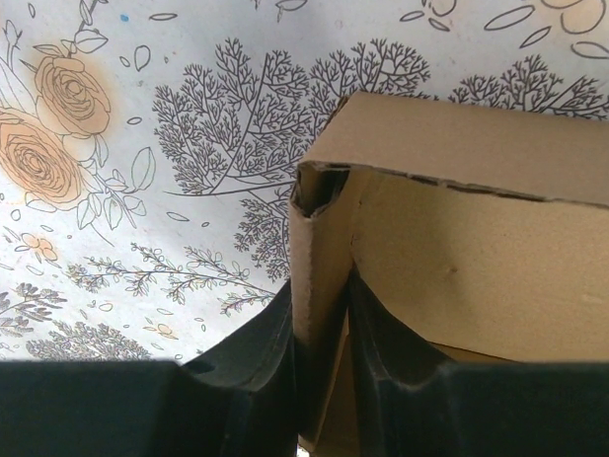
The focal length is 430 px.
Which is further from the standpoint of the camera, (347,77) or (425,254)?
(425,254)

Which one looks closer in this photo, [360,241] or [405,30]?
[405,30]

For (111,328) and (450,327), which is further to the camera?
(111,328)

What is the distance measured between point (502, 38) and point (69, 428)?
103mm

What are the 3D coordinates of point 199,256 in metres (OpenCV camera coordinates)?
(-0.041, 0.011, 0.170)

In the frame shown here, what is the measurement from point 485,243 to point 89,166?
139mm

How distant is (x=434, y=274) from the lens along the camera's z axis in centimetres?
13.4

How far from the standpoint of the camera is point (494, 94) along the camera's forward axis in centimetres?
9.8

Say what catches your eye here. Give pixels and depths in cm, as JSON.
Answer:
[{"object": "paper box", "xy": [557, 276], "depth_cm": 11.9}]

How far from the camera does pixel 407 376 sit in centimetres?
6.6

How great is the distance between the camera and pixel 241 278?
17.0 cm

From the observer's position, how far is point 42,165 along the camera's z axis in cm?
16.8

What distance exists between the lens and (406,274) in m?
0.138

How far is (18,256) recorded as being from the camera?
21.4 centimetres

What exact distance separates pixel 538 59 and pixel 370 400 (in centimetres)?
8.2

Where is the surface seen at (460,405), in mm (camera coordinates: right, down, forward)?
(13, 15, 35)

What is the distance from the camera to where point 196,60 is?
0.393 ft

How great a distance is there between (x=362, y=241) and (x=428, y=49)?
61 mm
